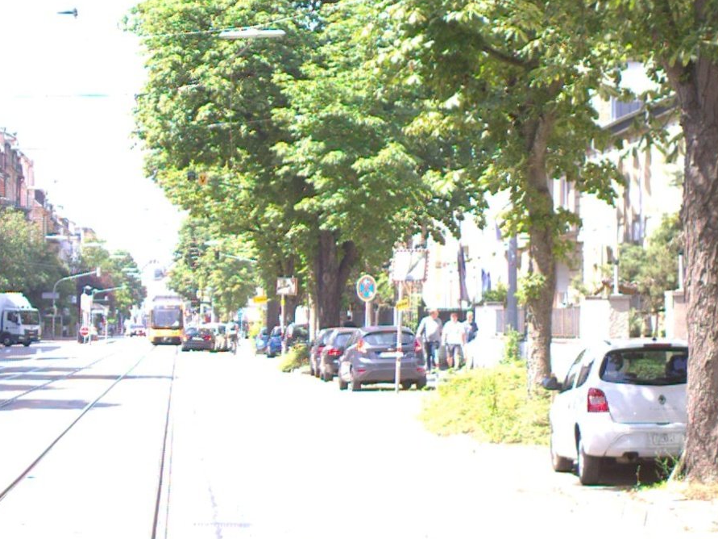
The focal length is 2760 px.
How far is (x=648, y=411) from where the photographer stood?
91.6ft

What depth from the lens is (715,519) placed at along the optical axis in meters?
22.6

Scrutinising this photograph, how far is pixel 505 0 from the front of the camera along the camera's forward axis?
3606 centimetres

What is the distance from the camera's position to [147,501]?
78.5ft

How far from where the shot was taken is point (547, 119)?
37305 mm

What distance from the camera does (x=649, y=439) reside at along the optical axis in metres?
27.8

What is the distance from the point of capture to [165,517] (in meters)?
21.8

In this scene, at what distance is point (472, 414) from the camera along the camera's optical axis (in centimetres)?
4123

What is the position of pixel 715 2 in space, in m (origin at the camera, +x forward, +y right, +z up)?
(23.95, 3.06, 2.27)

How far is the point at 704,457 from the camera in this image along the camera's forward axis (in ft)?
91.5
